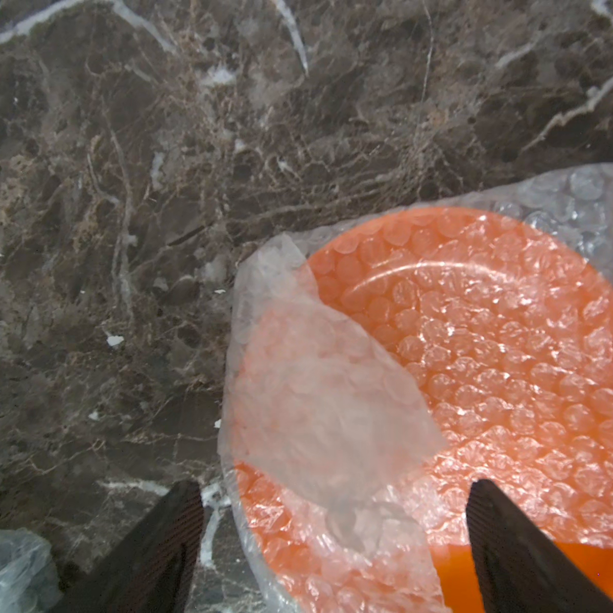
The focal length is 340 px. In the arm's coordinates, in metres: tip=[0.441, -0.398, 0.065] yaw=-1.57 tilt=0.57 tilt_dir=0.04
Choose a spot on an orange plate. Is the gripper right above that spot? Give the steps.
Orange plate: at (515, 337)
Going straight down, the gripper lands at: (335, 449)
Error right in the picture: about 0.067 m
Error up in the picture: about 0.042 m
Picture right, in the arm's axes = (cos(yaw), sin(yaw)) = (cos(-1.57), sin(-1.57)) = (0.001, -1.000)
Picture up, in the arm's axes = (-sin(yaw), cos(yaw)) = (1.000, 0.001)
Move = error right * picture right + error up * picture up = 0.067 * (0.001, -1.000) + 0.042 * (1.000, 0.001) = (0.042, -0.067) m
Target = tip + move = (0.441, -0.398) + (0.042, -0.067) = (0.483, -0.465) m
Distance to move = sqrt(0.042^2 + (-0.067)^2) = 0.079 m
Lined up (within 0.02 m)? 0.079 >= 0.02, so no
